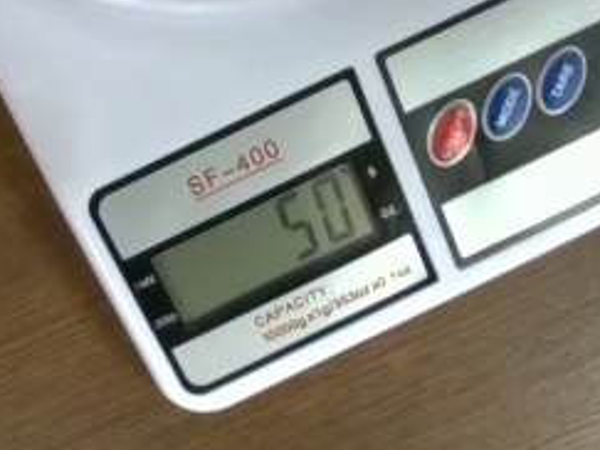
Q1. Report the longest visible dimension of the grey display.
A1. ~0.051 metres

Q2. how wide would u say the grey display is
A2. ~0.017 metres

Q3. What is the depth value of the white scale?
A3. ~0.181 metres

Q4. Range to the grey display?
A4. ~0.190 metres

